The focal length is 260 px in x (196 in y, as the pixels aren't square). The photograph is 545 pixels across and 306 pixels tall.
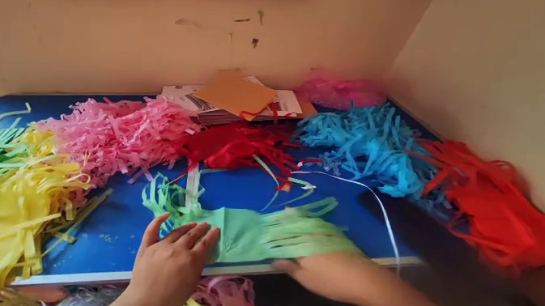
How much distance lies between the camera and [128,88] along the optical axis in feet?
2.137

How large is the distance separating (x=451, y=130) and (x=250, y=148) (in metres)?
0.519

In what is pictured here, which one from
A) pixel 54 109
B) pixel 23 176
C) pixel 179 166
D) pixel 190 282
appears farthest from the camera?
pixel 54 109

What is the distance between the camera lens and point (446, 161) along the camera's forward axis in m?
0.590

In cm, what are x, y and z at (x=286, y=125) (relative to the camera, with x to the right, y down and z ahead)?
(3.5, -9.7, 67.2)

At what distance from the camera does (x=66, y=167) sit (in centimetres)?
42.6

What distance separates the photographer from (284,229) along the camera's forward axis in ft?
1.364

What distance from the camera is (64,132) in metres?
0.472

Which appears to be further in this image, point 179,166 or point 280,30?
point 280,30

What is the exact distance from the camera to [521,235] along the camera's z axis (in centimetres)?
50.2

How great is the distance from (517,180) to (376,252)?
0.320m

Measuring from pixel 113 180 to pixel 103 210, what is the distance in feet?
0.244

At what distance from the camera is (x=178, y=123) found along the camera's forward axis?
0.538 m

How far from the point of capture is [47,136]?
0.507 m

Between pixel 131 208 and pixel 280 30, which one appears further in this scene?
pixel 280 30

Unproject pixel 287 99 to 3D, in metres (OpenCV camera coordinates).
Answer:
(0.043, -0.198, 0.712)

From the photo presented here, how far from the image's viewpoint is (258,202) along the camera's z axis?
1.570 feet

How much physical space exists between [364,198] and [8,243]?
0.583 meters

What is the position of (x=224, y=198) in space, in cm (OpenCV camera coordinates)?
(-8.7, 10.4, 48.0)

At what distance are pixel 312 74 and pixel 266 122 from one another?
10.51 inches

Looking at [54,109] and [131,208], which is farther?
[54,109]

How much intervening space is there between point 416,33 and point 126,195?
2.772 feet

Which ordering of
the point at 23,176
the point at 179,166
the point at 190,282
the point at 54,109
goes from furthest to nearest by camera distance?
the point at 54,109, the point at 179,166, the point at 23,176, the point at 190,282
